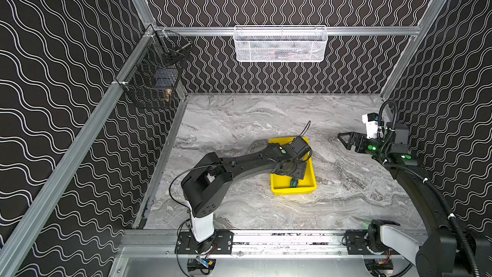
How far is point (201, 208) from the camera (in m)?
0.461
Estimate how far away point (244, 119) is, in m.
1.118
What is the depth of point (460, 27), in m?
0.760
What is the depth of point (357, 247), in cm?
74.5
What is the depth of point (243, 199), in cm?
85.8
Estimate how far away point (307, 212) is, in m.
0.834
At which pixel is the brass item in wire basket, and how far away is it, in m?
(166, 94), 0.836 m
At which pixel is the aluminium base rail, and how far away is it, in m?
(134, 244), 0.772 m
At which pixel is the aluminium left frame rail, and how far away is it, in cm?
(62, 164), 53.0 cm
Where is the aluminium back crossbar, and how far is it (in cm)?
(158, 30), 92.9 cm
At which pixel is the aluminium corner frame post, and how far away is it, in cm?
(414, 42), 97.6 cm
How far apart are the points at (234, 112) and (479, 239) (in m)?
0.991
